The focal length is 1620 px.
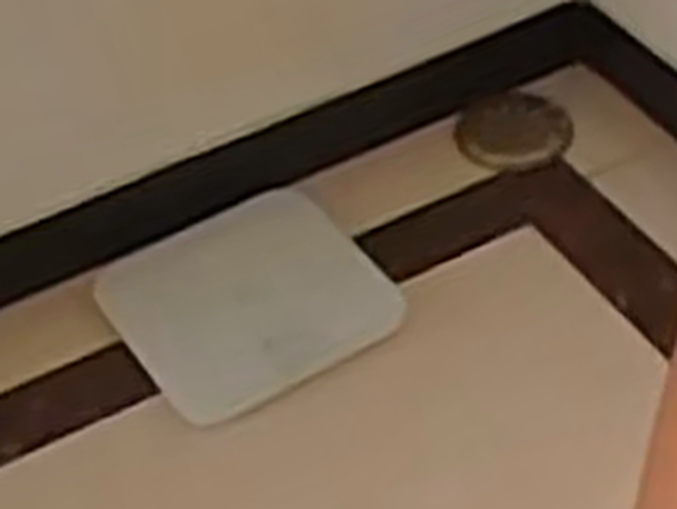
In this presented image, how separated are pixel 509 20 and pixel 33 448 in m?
0.773

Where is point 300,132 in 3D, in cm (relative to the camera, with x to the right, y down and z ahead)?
(-4.5, -14.5, 192.2)

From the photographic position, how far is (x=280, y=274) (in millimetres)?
1834

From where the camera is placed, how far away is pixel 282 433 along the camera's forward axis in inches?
67.93

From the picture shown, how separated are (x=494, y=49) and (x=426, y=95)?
10.9 centimetres

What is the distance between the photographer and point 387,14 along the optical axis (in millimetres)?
1875

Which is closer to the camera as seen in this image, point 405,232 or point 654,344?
point 654,344

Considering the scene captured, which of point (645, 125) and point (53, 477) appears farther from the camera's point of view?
point (645, 125)

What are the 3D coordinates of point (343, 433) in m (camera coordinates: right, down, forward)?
(0.006, 0.191, 1.754)

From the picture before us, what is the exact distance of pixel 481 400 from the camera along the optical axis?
5.878 feet

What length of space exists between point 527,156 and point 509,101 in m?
0.079

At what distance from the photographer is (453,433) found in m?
1.789

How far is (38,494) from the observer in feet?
5.418

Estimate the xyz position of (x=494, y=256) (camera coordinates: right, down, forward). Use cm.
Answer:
(17.3, 0.2, 179.5)

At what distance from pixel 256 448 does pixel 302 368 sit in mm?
98

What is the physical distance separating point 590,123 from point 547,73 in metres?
0.108

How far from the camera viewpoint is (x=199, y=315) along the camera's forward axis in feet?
5.875

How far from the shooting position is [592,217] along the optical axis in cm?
184.2

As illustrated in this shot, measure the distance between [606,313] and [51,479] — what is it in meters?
0.626

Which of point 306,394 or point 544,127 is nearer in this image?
point 306,394

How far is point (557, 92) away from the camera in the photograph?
6.460 ft
